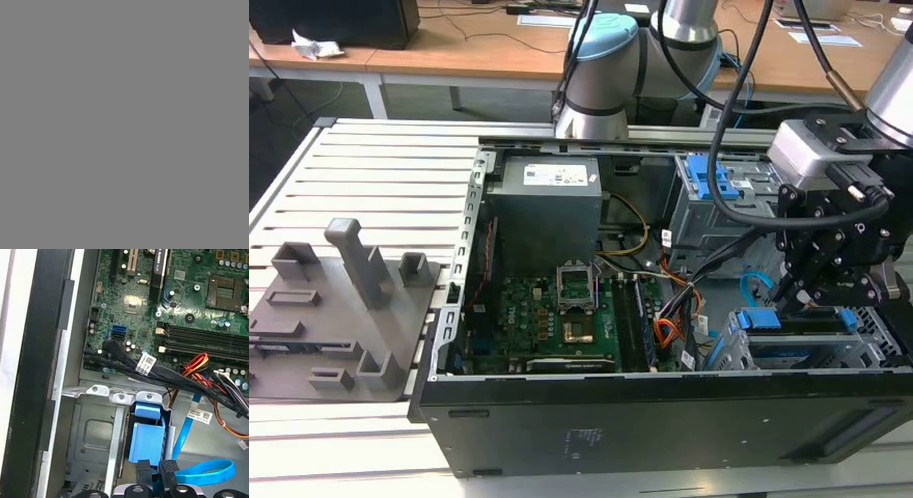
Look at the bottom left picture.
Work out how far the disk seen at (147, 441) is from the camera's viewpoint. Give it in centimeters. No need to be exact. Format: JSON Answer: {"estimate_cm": 17}
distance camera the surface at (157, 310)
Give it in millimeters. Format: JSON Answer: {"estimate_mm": 315}
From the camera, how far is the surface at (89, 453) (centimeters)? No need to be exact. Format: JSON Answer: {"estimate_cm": 33}
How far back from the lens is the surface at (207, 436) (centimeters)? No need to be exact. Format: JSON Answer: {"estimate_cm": 32}
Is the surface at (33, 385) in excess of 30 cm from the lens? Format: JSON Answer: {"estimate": false}
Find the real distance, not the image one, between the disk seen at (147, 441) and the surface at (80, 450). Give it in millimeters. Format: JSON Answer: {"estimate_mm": 178}
